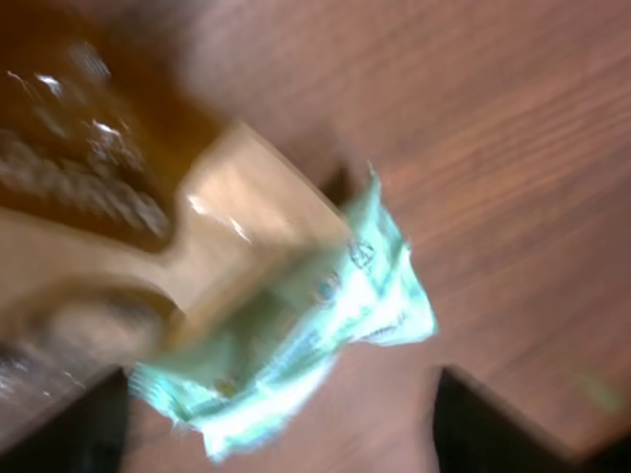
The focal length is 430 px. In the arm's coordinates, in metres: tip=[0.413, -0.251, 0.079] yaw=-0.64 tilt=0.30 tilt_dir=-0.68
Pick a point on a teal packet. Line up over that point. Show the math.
Teal packet: pixel (301, 330)
Going straight down, the gripper lands at: (211, 233)
Error right in the picture ≈ 0.017 m
Error up in the picture ≈ -0.010 m
Picture right, in the arm's axes = (cos(yaw), sin(yaw)) = (cos(-0.64), sin(-0.64)) = (0.802, -0.597)
Picture up, in the arm's axes = (-sin(yaw), cos(yaw)) = (0.597, 0.802)
Move = error right × picture right + error up × picture up = 0.017 × (0.802, -0.597) + (-0.010) × (0.597, 0.802) = (0.008, -0.018) m
New position = tip + move = (0.413, -0.251) + (0.008, -0.018) = (0.421, -0.269) m
Distance to move = √(0.008² + (-0.018)²) = 0.01970 m
Lined up to begin with (within 0.02 m)? 0.01970 < 0.02, so yes
